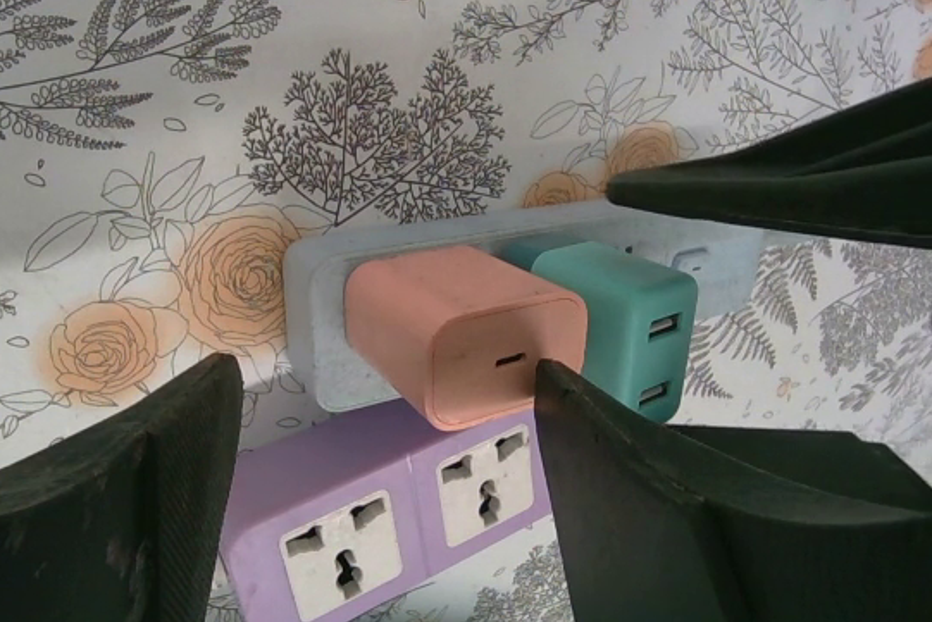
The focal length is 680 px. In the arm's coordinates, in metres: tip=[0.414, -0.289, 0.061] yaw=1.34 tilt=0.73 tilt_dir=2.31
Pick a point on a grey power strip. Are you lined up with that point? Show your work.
Grey power strip: at (319, 321)
Where the gripper would land if lowered vertically: (383, 370)
Gap right in the image ~ -0.004 m
Gap up in the image ~ 0.003 m
Image right, in the arm's axes = (cos(yaw), sin(yaw)) = (cos(1.34), sin(1.34)) = (0.229, 0.973)
Image up, in the arm's axes = (-sin(yaw), cos(yaw)) = (-0.973, 0.229)
Move = gap right * image right + gap up * image up = -0.004 * (0.229, 0.973) + 0.003 * (-0.973, 0.229) = (-0.004, -0.003) m
Goal = tip + move = (0.414, -0.289) + (-0.004, -0.003) = (0.410, -0.292) m
Distance to move = sqrt((-0.004)**2 + (-0.003)**2) = 0.005 m
Lined up (within 0.02 m)? 0.005 < 0.02, so yes
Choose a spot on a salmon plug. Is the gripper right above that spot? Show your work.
Salmon plug: at (462, 336)
Where the gripper would land if lowered vertically: (383, 370)
Gap right in the image ~ 0.011 m
Gap up in the image ~ 0.012 m
Image right, in the arm's axes = (cos(yaw), sin(yaw)) = (cos(1.34), sin(1.34)) = (0.229, 0.973)
Image up, in the arm's axes = (-sin(yaw), cos(yaw)) = (-0.973, 0.229)
Move = gap right * image right + gap up * image up = 0.011 * (0.229, 0.973) + 0.012 * (-0.973, 0.229) = (-0.009, 0.013) m
Goal = tip + move = (0.414, -0.289) + (-0.009, 0.013) = (0.405, -0.276) m
Distance to move = sqrt((-0.009)**2 + 0.013**2) = 0.016 m
Lined up (within 0.02 m)? 0.016 < 0.02, so yes
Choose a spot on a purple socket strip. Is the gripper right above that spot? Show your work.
Purple socket strip: at (350, 533)
Where the gripper would land if lowered vertically: (383, 370)
Gap right in the image ~ 0.003 m
Gap up in the image ~ -0.061 m
Image right, in the arm's axes = (cos(yaw), sin(yaw)) = (cos(1.34), sin(1.34)) = (0.229, 0.973)
Image up, in the arm's axes = (-sin(yaw), cos(yaw)) = (-0.973, 0.229)
Move = gap right * image right + gap up * image up = 0.003 * (0.229, 0.973) + (-0.061) * (-0.973, 0.229) = (0.060, -0.011) m
Goal = tip + move = (0.414, -0.289) + (0.060, -0.011) = (0.474, -0.300) m
Distance to move = sqrt(0.060**2 + (-0.011)**2) = 0.061 m
Lined up (within 0.02 m)? 0.061 >= 0.02, so no
